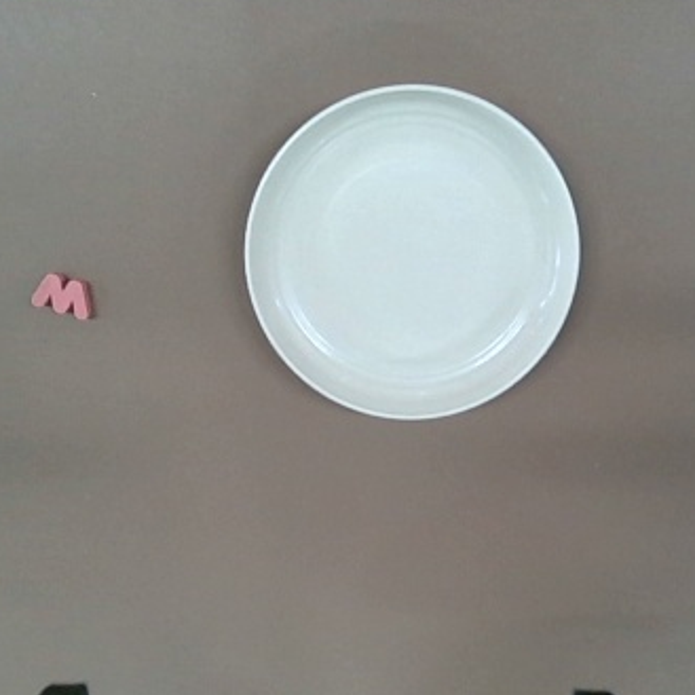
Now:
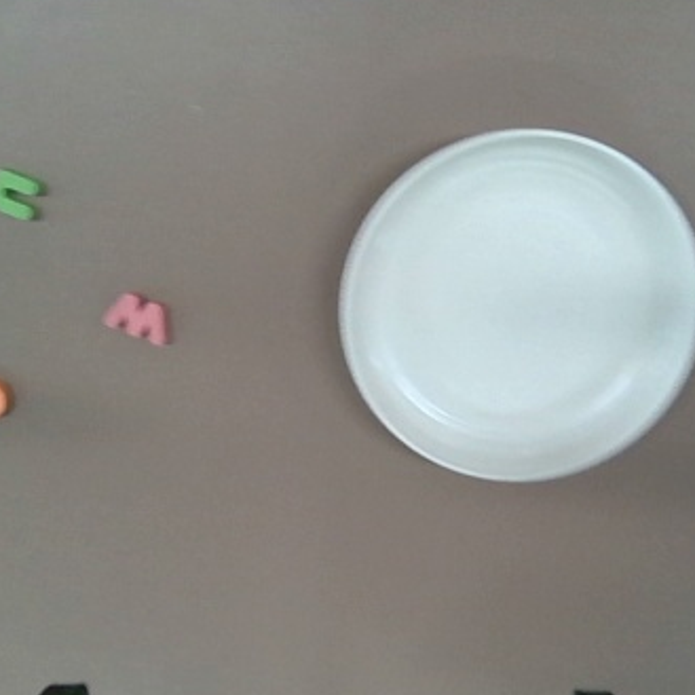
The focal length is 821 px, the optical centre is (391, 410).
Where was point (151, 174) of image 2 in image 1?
[60, 160]
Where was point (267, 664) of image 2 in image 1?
[220, 619]
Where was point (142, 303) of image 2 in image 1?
[66, 281]
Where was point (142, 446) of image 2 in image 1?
[81, 418]
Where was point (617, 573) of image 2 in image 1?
[540, 504]
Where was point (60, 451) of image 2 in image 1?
[5, 429]
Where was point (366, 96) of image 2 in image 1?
[249, 69]
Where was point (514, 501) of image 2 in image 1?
[433, 442]
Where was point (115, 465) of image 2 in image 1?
[57, 439]
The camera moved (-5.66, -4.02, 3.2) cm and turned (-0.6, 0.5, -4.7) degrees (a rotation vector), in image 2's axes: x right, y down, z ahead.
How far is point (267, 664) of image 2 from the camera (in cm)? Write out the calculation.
In image 1: (220, 619)
Lens distortion: small
Without the rotation = (220, 619) rotated by (0.6, -0.5, 4.7) degrees = (197, 595)
Disparity in x = 197 - 267 = -70 px
Pixels from centre = 197 - 391 = -194 px
Depth = (focal length * move right - pixels from centre * move ahead) / disparity = (821 * (-5.66) - (-194) * 3.2) / (-70) = (-4646.86 - (-620.8)) / (-70) = -4026.06 / (-70) = 57.5 cm
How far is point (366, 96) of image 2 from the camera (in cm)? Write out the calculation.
In image 1: (249, 69)
Lens distortion: small
Without the rotation = (249, 69) rotated by (0.6, -0.5, 4.7) degrees = (270, 48)
Disparity in x = 270 - 366 = -96 px
Pixels from centre = 270 - 391 = -121 px
Depth = (focal length * move right - pixels from centre * move ahead) / disparity = (821 * (-5.66) - (-121) * 3.2) / (-96) = (-4646.86 - (-387.2)) / (-96) = -4259.66 / (-96) = 44.4 cm
